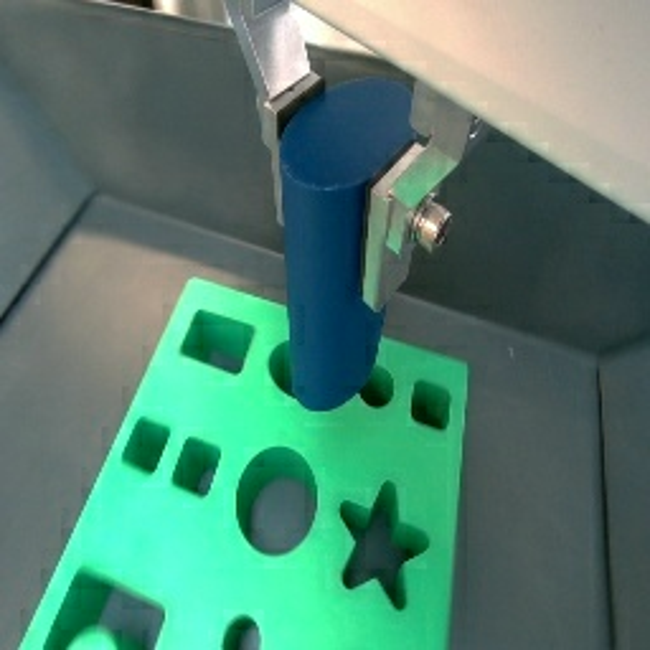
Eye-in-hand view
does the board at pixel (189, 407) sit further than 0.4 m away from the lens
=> No.
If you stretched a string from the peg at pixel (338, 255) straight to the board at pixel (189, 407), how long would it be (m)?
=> 0.200 m.
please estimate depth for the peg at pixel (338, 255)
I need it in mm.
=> 122 mm.
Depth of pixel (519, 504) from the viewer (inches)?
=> 11.8 in.
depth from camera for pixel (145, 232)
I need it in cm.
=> 42.9 cm.
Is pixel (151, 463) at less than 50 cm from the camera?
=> Yes.
